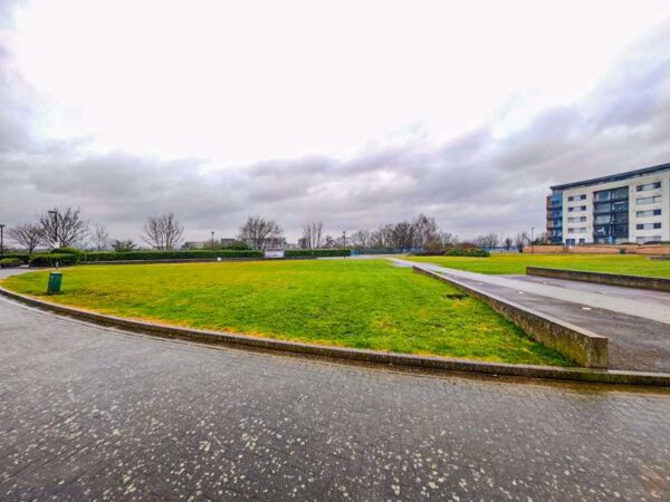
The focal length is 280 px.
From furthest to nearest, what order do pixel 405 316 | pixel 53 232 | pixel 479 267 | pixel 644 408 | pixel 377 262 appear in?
pixel 53 232, pixel 377 262, pixel 479 267, pixel 405 316, pixel 644 408

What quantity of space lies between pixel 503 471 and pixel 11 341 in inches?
320

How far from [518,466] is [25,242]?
208 ft

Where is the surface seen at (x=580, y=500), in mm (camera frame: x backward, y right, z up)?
(-1956, 1684, -1715)

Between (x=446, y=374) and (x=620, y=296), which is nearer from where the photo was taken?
(x=446, y=374)

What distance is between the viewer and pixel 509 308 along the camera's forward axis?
6543 millimetres

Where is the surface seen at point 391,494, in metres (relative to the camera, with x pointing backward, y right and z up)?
(-2.03, 0.40, -1.74)

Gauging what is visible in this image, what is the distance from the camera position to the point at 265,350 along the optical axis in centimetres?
503

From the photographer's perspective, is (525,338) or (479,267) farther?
(479,267)

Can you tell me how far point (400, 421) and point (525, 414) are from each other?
138 cm

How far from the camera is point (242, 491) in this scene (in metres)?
2.06

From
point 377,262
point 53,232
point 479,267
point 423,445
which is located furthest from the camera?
point 53,232

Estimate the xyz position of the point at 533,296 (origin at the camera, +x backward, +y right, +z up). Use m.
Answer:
(-9.77, 6.80, -1.55)

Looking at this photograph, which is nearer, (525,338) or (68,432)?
(68,432)

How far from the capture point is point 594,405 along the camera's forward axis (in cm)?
323

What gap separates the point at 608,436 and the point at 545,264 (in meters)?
27.4

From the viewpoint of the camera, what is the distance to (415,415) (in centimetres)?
304

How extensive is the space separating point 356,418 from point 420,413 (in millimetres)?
704

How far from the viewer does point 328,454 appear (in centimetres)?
244

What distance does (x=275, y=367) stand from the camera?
431cm

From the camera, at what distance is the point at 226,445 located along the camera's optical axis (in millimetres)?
2566

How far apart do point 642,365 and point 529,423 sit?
106 inches

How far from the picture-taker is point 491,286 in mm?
12125
